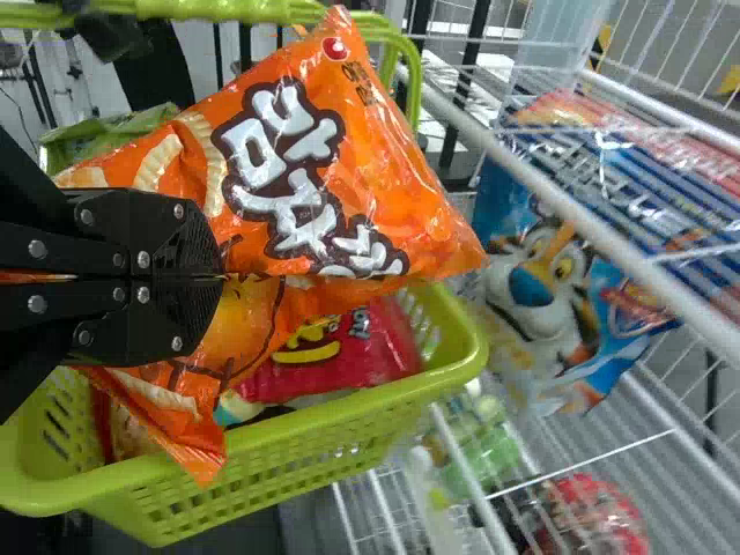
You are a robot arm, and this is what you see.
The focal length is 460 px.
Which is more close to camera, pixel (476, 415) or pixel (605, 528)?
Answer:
Pixel (605, 528).
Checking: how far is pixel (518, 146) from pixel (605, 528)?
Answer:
40.5 centimeters.
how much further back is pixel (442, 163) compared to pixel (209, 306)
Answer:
232.4 centimeters.
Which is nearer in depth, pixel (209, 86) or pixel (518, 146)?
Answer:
Pixel (518, 146).
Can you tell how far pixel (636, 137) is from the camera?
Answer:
43.3 centimeters.
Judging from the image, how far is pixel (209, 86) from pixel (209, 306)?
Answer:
302.5 centimeters.
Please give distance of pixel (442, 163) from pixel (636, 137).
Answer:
210.9 centimeters.
